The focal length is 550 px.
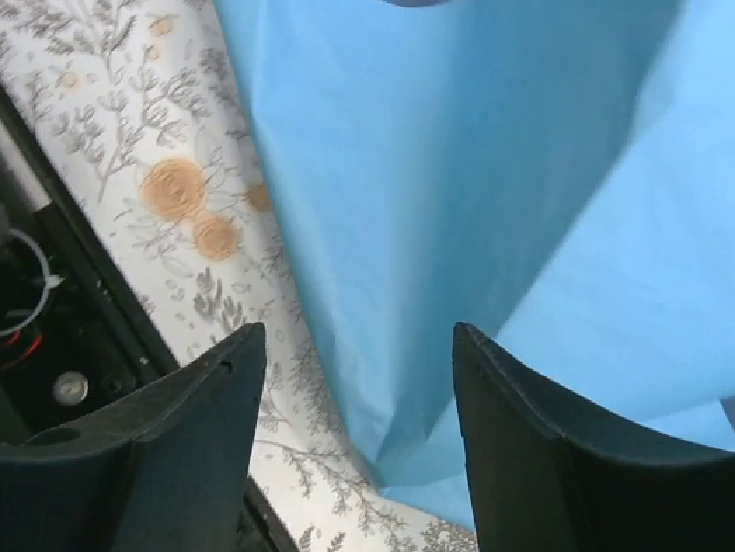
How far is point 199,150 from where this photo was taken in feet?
1.145

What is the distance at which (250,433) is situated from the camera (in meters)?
0.131

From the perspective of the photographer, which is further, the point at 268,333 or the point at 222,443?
the point at 268,333

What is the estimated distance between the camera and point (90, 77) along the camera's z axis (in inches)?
13.54

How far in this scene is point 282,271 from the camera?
1.151ft

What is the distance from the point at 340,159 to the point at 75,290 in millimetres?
184

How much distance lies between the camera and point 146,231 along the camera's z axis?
0.344 metres

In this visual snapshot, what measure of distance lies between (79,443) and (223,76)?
32.4 cm

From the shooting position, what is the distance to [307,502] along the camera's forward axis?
349 mm

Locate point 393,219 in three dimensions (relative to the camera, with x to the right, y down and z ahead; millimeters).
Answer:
(14, -31, 309)

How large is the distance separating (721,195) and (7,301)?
33.5 cm

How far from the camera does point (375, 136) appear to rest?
31.0cm

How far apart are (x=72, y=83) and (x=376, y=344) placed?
0.832ft

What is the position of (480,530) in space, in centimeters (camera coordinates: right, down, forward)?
(2.3, 5.3, 11.5)

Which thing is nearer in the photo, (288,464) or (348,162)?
(348,162)

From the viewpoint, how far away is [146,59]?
347mm

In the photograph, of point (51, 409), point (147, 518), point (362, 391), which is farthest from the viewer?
point (51, 409)

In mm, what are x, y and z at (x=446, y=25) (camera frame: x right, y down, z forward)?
(50, -156, 340)

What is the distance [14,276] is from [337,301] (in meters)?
0.168

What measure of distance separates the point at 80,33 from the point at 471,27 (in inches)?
9.72

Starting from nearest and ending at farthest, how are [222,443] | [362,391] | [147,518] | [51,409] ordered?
[147,518], [222,443], [362,391], [51,409]

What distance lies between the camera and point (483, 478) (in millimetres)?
112

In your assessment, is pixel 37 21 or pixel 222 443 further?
pixel 37 21
